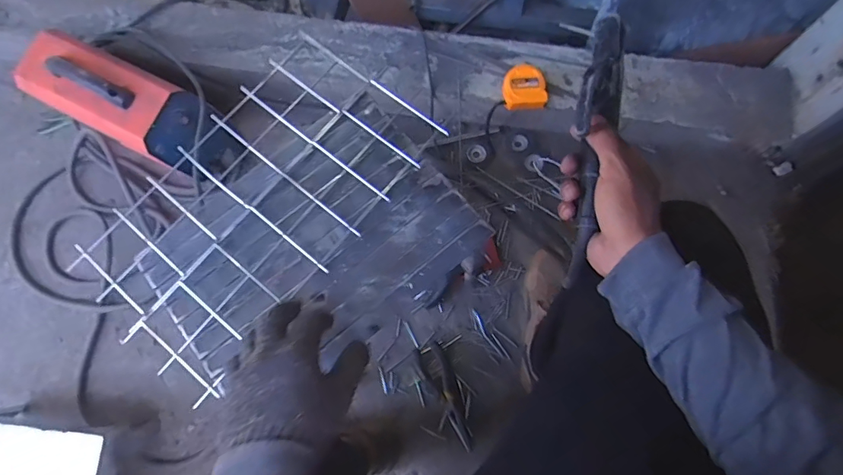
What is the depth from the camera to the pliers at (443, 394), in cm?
83.4
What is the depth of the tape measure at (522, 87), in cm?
85.3
